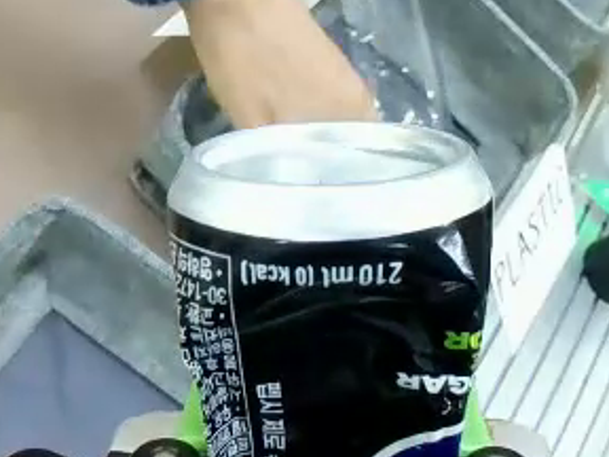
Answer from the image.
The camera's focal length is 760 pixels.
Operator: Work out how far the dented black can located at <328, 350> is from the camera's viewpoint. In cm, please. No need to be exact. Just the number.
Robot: 10
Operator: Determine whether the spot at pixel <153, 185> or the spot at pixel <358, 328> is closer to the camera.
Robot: spot at pixel <358, 328>
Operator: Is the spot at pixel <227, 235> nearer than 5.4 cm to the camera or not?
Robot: No.
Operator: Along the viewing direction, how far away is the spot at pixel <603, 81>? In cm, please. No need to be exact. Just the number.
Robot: 64
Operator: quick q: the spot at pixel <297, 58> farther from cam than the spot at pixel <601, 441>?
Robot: No.
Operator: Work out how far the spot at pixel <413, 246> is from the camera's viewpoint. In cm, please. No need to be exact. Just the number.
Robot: 10
